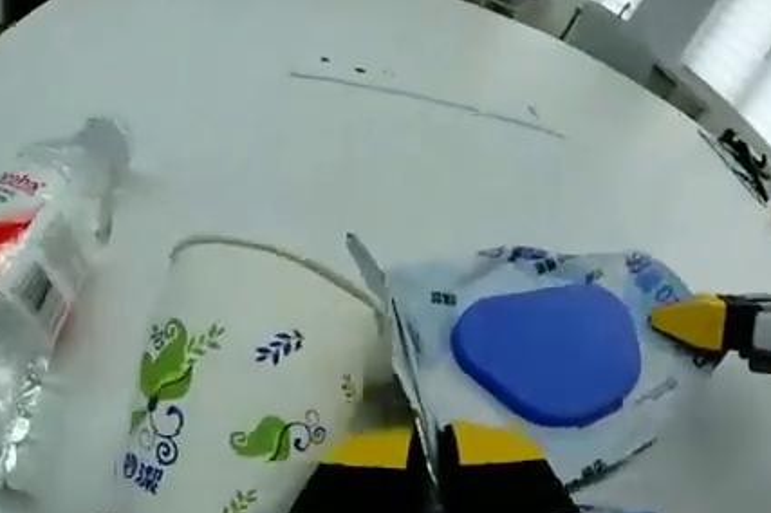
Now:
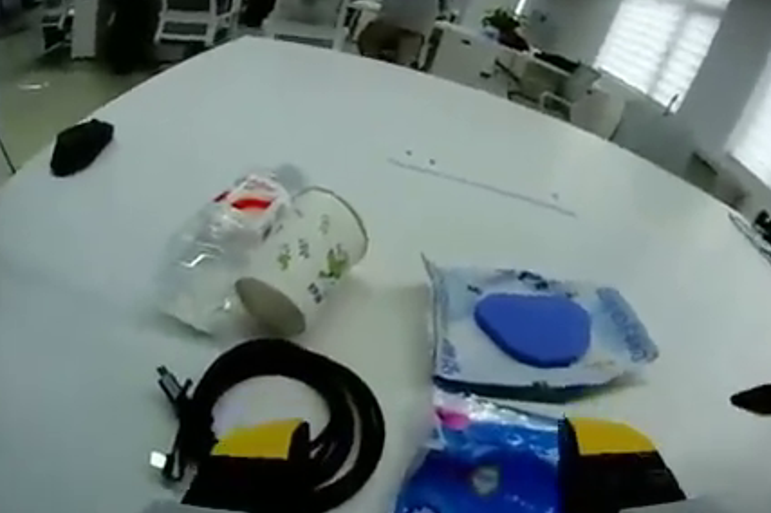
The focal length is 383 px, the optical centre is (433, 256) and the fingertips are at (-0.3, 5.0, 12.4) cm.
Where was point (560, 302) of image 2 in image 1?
[582, 295]
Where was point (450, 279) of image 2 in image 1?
[398, 292]
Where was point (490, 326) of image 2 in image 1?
[482, 370]
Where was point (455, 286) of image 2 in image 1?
[416, 301]
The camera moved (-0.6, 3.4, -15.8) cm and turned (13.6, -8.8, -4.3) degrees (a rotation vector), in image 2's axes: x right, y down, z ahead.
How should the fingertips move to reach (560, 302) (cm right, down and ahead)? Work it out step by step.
Match in image 1: (582, 295)
Lens distortion: small
Without the rotation = (582, 295) rotated by (-13.6, 8.8, 4.3) degrees = (659, 414)
Shift in y = 414 − 302 = 112 px
Pixels from centre = 414 − 256 = 158 px
Depth = (focal length × move down − pixels from centre × move ahead) / shift = (383 × 3.4 − 158 × (-15.8)) / 112 = (1302.2 − (-2496.4)) / 112 = 3798.6 / 112 = 33.9 cm
Right of the camera ≈ 11.7 cm
Down from the camera ≈ 4.3 cm
Offset = (right, down, depth) − fingertips = (11.7, 4.3, 33.9) − (-0.3, 5.0, 12.4) = (12.0, -0.7, 21.5) cm
Would closing now pinch that exact spot? no
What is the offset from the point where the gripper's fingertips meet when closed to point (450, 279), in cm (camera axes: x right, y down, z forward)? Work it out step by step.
Match in image 1: (398, 292)
Lens distortion: small
Without the rotation = (398, 292) rotated by (-13.6, 8.8, 4.3) degrees = (451, 387)
Shift in y = 387 − 279 = 108 px
Pixels from centre = 387 − 256 = 131 px
Depth = (focal length × move down − pixels from centre × move ahead) / shift = (383 × 3.4 − 131 × (-15.8)) / 108 = (1302.2 − (-2069.8)) / 108 = 3372 / 108 = 31.2 cm
Right of the camera = (x − centre x) × depth / focal length = (450 − 433) × 31.2 / 383 = 1.4 cm
Down from the camera = (y − centre y) × depth / focal length = (279 − 256) × 31.2 / 383 = 1.9 cm
Offset = (right, down, depth) − fingertips = (1.4, 1.9, 31.2) − (-0.3, 5.0, 12.4) = (1.7, -3.1, 18.8) cm
Would closing now pinch that exact spot? no
